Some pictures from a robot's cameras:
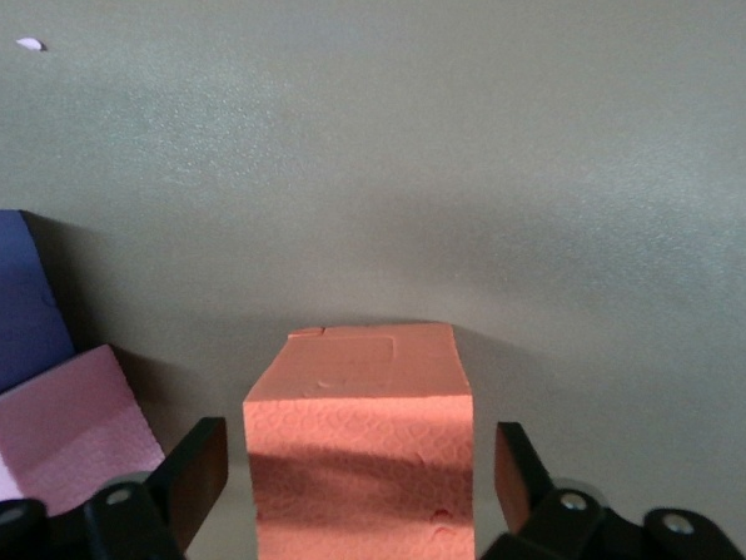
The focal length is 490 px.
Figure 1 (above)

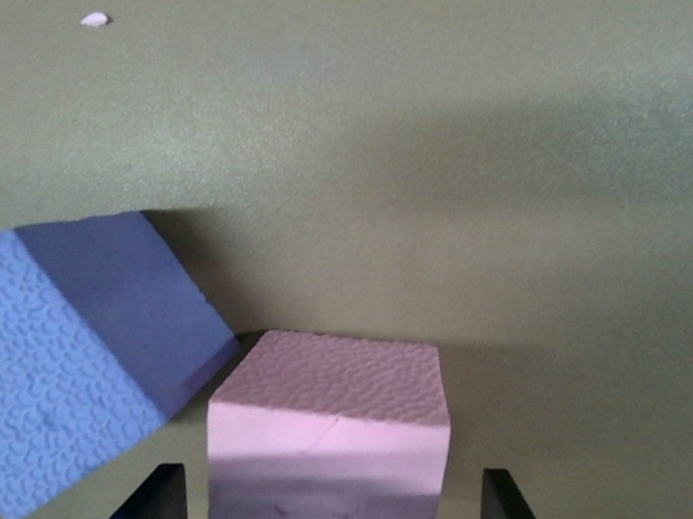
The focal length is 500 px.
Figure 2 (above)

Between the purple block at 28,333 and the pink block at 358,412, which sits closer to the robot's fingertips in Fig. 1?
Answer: The pink block
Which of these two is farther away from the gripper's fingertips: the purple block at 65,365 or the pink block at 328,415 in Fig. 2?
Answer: The purple block
